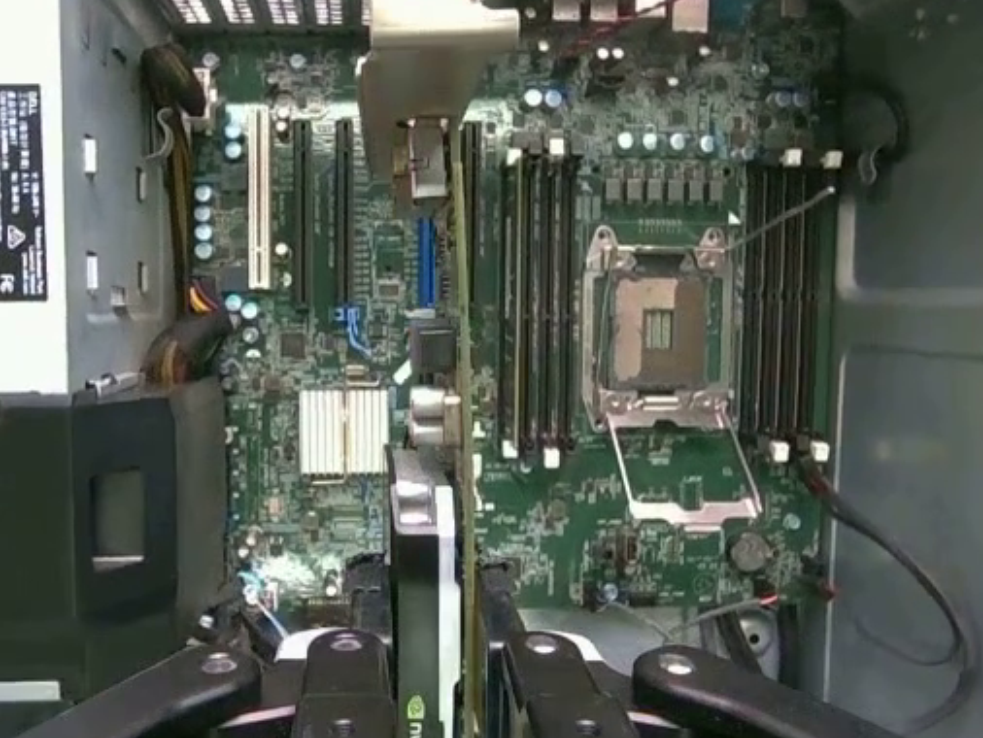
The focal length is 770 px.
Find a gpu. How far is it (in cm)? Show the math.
Pixel: (426, 599)
Opposite edges: (392, 620), (462, 616)
Size in the image = √((462 - 392)² + (620 - 616)²) = 70 px
Physical size ≈ 1.2 cm
Depth = focal length × physical size / size in the image = 770 × 1.2 / 70 = 13.2 cm
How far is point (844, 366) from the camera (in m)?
0.379
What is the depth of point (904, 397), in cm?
33.8
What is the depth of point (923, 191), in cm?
32.8
